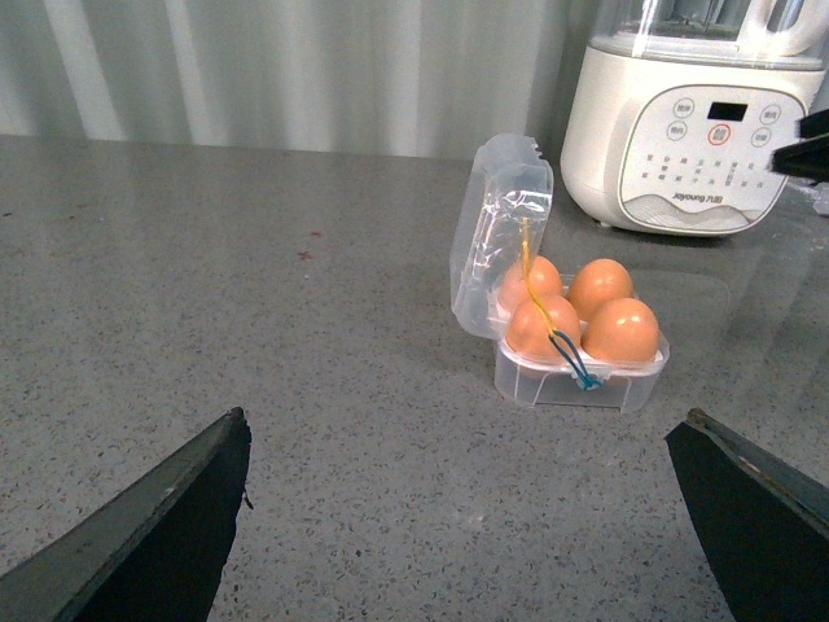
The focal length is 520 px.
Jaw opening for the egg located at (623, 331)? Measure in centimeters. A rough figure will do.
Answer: 4 centimeters
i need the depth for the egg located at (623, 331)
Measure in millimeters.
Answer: 290 millimeters
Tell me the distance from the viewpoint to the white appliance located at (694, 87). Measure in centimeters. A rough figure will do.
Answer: 44 centimeters
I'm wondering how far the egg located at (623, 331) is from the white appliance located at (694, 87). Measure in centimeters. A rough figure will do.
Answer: 28 centimeters
